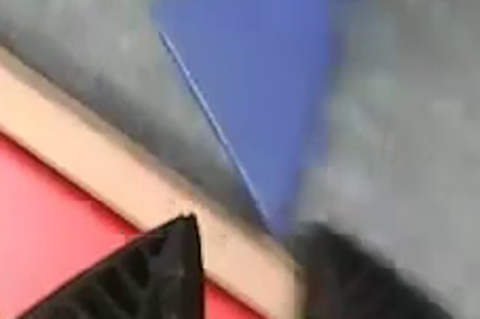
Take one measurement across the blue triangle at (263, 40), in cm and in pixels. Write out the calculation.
Real span ≈ 3.4 cm
Edges: (154, 12), (336, 60)
Apparent span = √((336 - 154)² + (60 - 12)²) = 188 px
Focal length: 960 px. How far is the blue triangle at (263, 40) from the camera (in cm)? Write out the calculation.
Distance from the camera = focal length · real span / apparent span = 960 · 3.4 / 188 = 17.4 cm
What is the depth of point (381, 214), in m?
0.18
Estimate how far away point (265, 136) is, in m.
0.18
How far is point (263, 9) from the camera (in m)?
0.17
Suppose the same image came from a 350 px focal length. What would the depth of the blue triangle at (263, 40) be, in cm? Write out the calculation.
Distance from the camera = focal length · real span / apparent span = 350 · 3.4 / 188 = 6.3 cm
